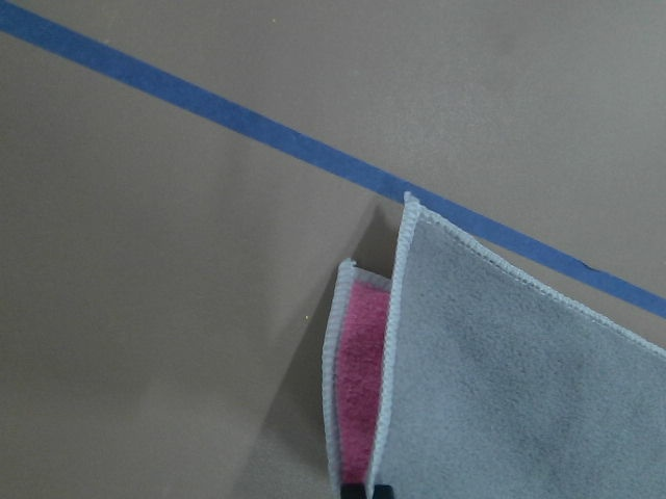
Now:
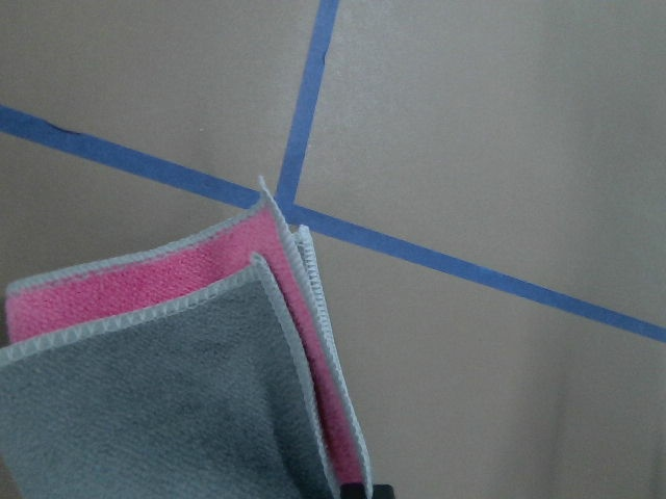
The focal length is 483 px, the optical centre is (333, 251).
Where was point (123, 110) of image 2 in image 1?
[621, 249]
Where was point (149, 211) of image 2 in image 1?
[634, 332]
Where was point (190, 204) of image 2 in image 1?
[656, 324]
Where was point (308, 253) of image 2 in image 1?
out of view
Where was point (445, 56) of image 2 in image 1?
out of view
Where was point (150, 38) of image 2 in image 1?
[637, 186]
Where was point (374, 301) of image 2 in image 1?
out of view
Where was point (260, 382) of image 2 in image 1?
out of view
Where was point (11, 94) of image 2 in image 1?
[561, 239]
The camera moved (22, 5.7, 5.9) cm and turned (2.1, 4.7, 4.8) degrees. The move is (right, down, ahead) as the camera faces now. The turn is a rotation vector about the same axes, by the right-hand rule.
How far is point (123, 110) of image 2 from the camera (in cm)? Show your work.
Match in image 1: (621, 249)
Lens distortion: small
With the camera's turn undone = (621, 249) rotated by (-2.1, -4.7, -4.8) degrees = (569, 245)
Parallax in x = 569 - 123 = 446 px
Pixels from centre = 569 - 333 = 236 px
Depth = (focal length · move right - pixels from centre · move ahead) / parallax = (483 · 22 - 236 · 5.9) / 446 = (10626 - 1392.4) / 446 = 9233.6 / 446 = 20.7 cm
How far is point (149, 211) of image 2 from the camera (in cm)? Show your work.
Match in image 1: (634, 332)
Lens distortion: small
With the camera's turn undone = (634, 332) rotated by (-2.1, -4.7, -4.8) degrees = (589, 323)
Parallax in x = 589 - 149 = 440 px
Pixels from centre = 589 - 333 = 256 px
Depth = (focal length · move right - pixels from centre · move ahead) / parallax = (483 · 22 - 256 · 5.9) / 440 = (10626 - 1510.4) / 440 = 9115.6 / 440 = 20.7 cm
